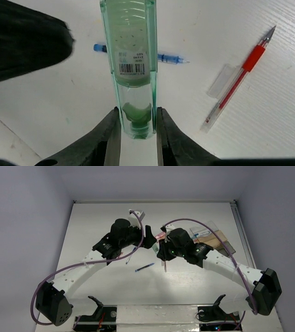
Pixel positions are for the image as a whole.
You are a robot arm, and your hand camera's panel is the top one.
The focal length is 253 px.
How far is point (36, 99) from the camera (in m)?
0.36
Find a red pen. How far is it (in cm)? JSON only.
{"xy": [239, 80], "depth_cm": 27.3}
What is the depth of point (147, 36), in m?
0.12
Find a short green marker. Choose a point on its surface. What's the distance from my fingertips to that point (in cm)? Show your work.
Where the fingertips would meet: pixel (139, 114), depth ≈ 14.9 cm
Short green marker: pixel (132, 54), depth ≈ 12.4 cm
Forward = object depth - fingertip depth = 12.4 - 14.9 = -2.5 cm
Right of the fingertips ≈ -0.2 cm
Down from the fingertips ≈ -3.2 cm
Straight-line distance = sqrt(forward^2 + right^2 + down^2) = sqrt((-2.5)^2 + (-0.2)^2 + (-3.2)^2) = 4.1 cm
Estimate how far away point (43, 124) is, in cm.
35.9
